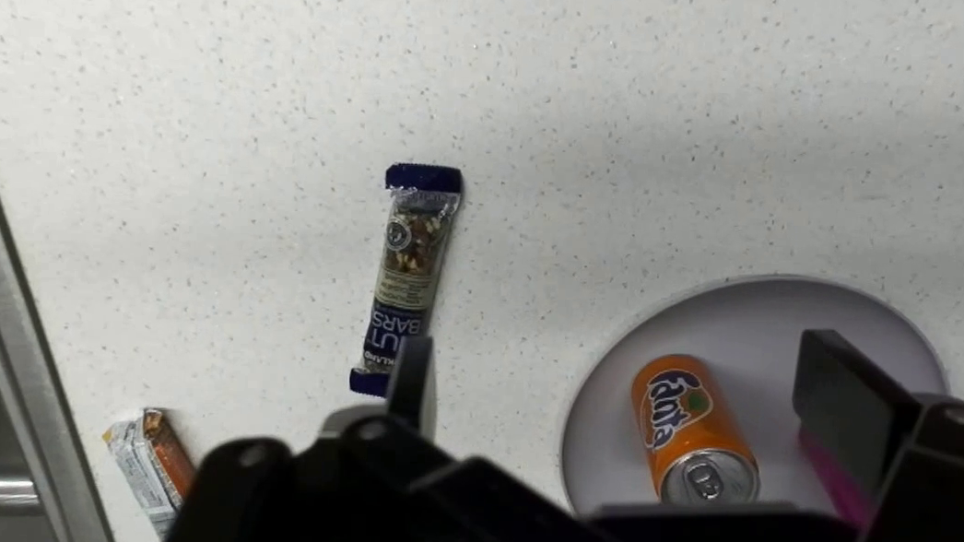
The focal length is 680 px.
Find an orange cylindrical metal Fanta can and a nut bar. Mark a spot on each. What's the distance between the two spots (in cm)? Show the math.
Orange cylindrical metal Fanta can: pixel (702, 465), depth ≈ 36.3 cm
Nut bar: pixel (424, 184), depth ≈ 40.1 cm
Gap across the image ≈ 21.9 cm
Depth gap = 40.1 - 36.3 = 3.8 cm
Total distance = √(gap across the image² + depth gap²) = √(21.9² + 3.8²) = 22.2 cm
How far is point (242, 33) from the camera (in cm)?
37.7
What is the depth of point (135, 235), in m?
0.43
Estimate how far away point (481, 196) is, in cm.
41.1
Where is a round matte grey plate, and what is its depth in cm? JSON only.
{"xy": [735, 325], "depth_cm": 44.0}
